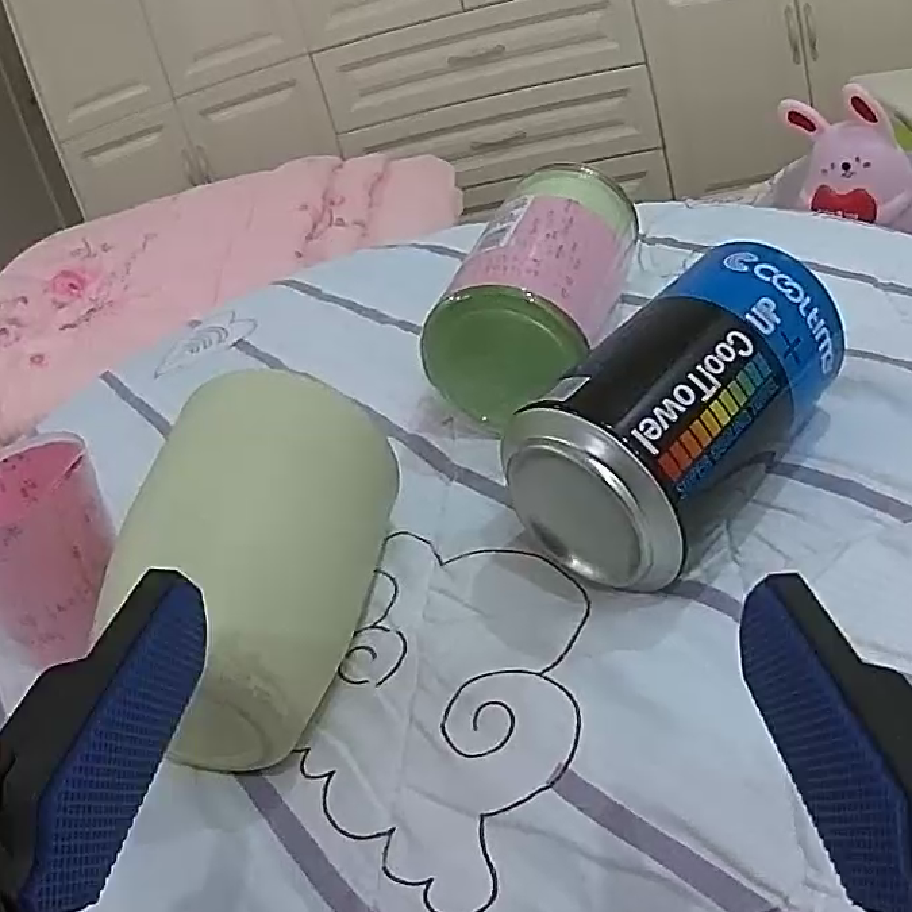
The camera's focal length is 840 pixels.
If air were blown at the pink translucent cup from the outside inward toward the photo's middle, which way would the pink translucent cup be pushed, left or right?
Right.
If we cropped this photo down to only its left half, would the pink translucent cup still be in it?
Yes.
